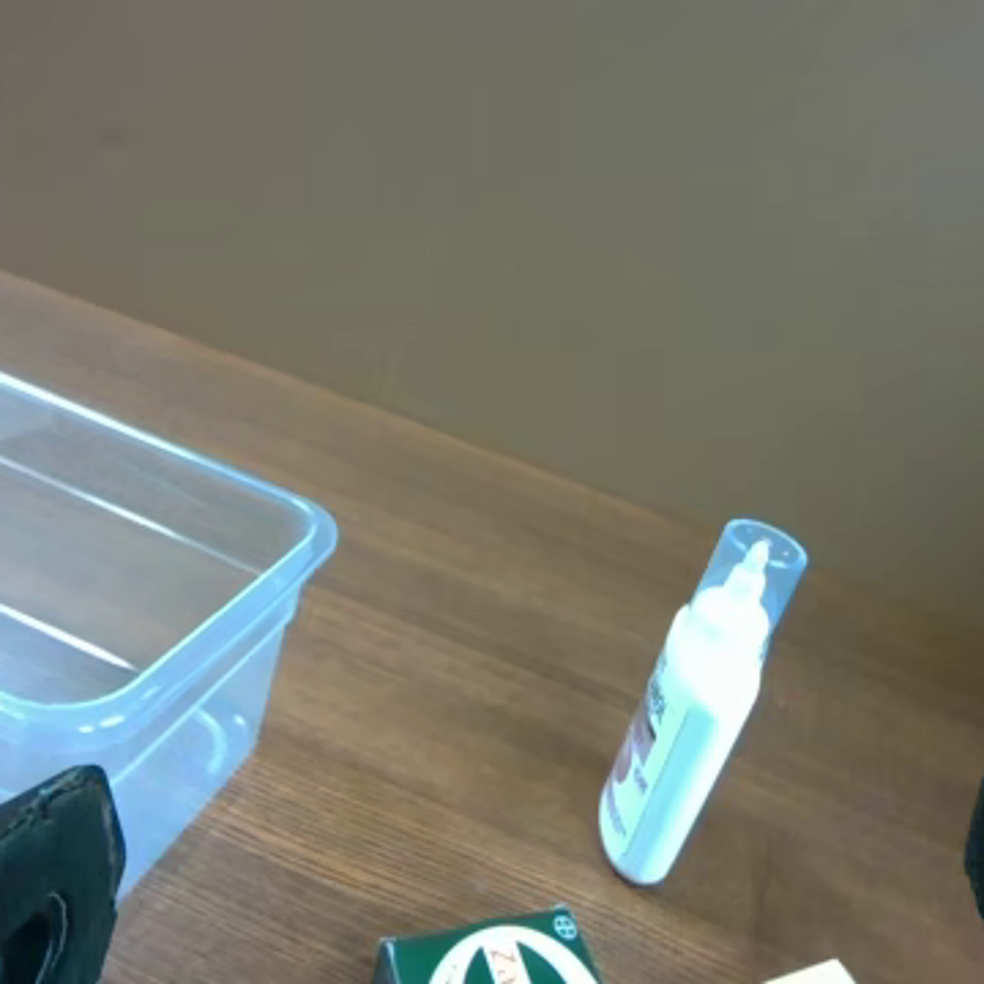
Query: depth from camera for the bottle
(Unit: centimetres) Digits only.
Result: 29.7
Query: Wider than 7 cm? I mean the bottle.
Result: No
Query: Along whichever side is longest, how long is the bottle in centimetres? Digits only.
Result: 14.1
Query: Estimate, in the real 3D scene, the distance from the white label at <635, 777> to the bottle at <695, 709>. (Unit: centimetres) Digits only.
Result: 4.5
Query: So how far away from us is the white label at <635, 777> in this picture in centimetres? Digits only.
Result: 32.4
